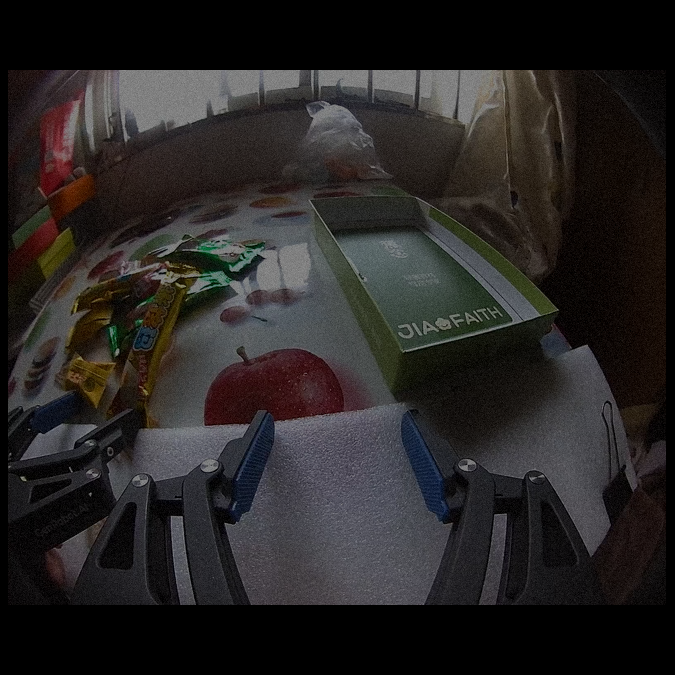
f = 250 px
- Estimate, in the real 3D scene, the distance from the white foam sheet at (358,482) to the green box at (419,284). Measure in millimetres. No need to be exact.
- 164 mm
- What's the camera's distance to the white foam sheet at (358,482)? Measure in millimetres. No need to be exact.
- 104 mm
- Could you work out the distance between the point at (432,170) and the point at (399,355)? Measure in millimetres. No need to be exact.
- 737 mm
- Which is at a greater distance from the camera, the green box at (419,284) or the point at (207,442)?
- the green box at (419,284)
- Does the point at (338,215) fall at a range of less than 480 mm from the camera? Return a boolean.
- true
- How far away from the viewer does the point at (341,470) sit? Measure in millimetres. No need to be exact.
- 108 mm
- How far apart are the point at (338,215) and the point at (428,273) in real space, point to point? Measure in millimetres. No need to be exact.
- 142 mm
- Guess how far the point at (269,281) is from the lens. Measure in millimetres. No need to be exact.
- 210 mm
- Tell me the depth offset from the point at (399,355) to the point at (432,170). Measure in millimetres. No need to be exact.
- 447 mm
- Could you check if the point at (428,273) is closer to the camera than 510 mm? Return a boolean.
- true
